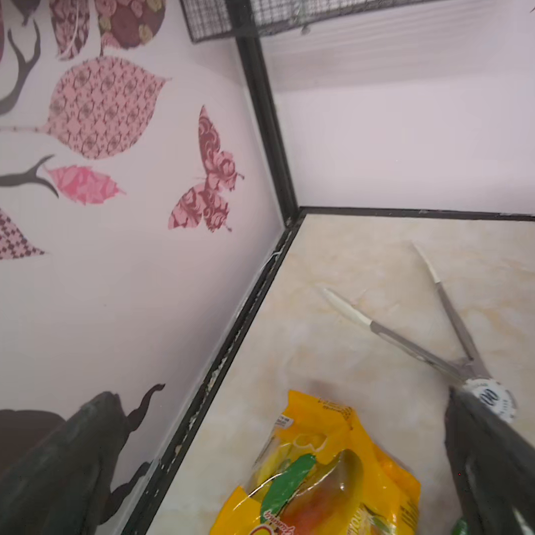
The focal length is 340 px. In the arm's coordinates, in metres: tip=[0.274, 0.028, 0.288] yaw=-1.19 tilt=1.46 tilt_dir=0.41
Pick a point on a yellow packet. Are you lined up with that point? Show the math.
Yellow packet: at (318, 479)
Spot straight below the gripper: below the image
Gap right in the image ≈ -0.024 m
Gap up in the image ≈ 0.069 m
Image right, in the arm's axes = (cos(yaw), sin(yaw)) = (cos(-1.19), sin(-1.19)) = (0.372, -0.928)
Image up, in the arm's axes = (-sin(yaw), cos(yaw)) = (0.928, 0.372)
Move = gap right × image right + gap up × image up = -0.024 × (0.372, -0.928) + 0.069 × (0.928, 0.372) = (0.055, 0.048) m
Goal = tip + move = (0.274, 0.028) + (0.055, 0.048) = (0.329, 0.076) m
Length of the move = √(0.055² + 0.048²) = 0.073 m
Lined up (within 0.02 m)? 0.073 ≥ 0.02, so no
